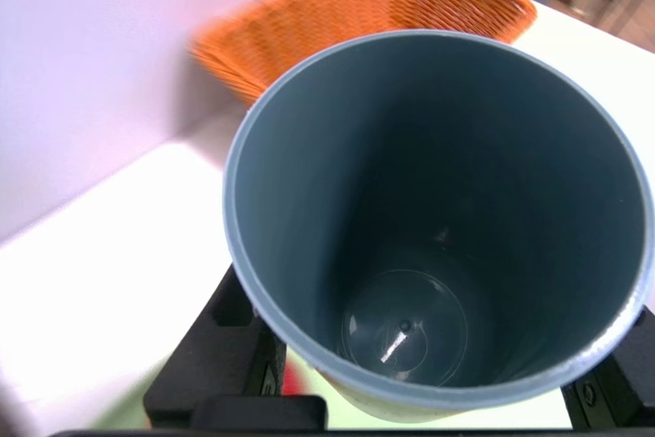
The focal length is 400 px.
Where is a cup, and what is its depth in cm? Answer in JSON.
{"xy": [439, 222], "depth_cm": 15.3}
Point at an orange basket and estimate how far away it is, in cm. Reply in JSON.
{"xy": [329, 33], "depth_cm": 41.5}
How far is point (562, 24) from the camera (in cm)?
55.0
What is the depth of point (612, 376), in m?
0.081
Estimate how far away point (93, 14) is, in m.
0.259
